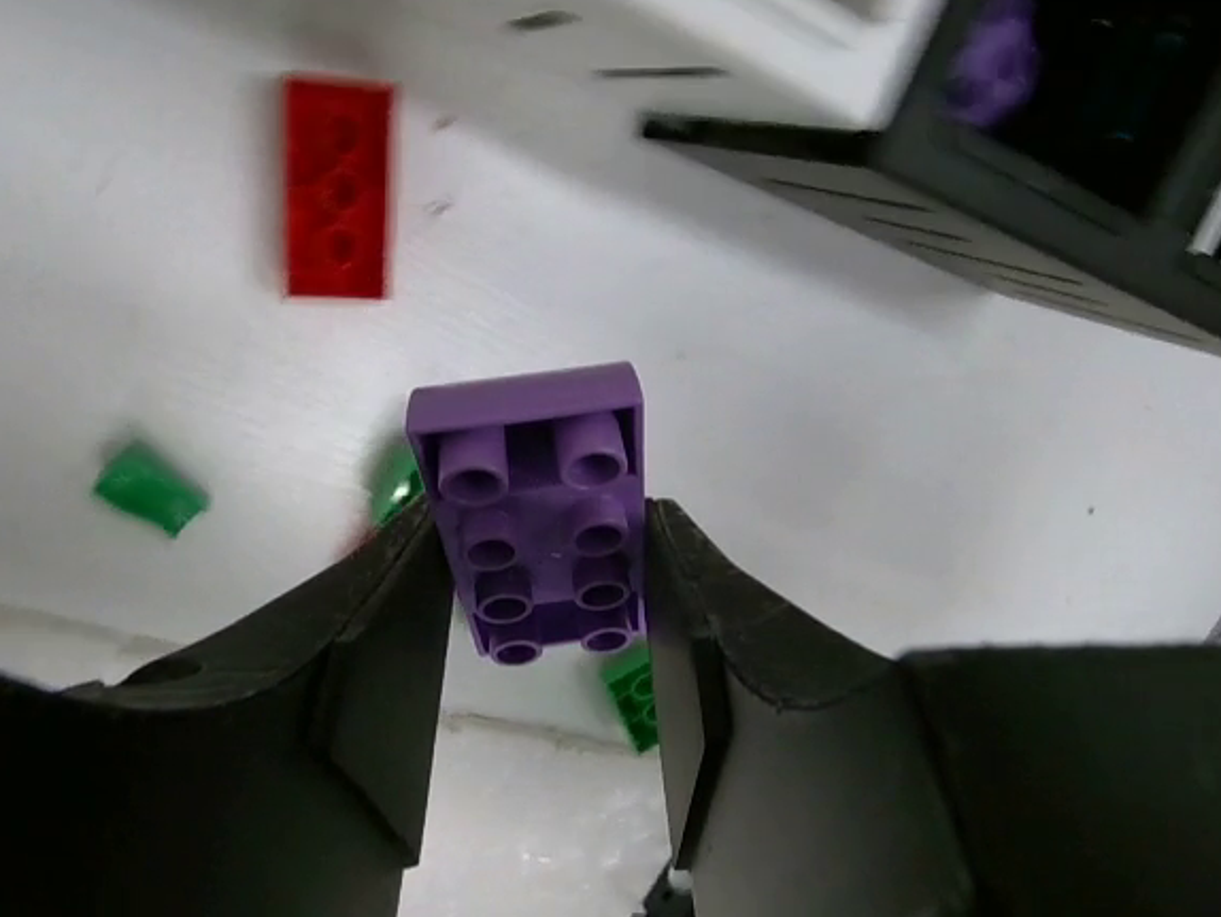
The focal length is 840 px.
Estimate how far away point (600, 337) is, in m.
0.311
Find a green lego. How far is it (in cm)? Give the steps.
Location: (135, 484)
Opposite edges: (109, 460), (187, 523)
Size in the image = sqrt((187 - 109)^2 + (523 - 460)^2) = 100 px
True size: about 3.1 cm
Distance from the camera = focal length * true size / size in the image = 840 * 3.1 / 100 = 26.0 cm
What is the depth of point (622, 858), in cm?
40.8
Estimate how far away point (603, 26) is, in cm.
17.0
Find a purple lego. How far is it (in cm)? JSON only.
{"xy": [532, 458], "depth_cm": 12.8}
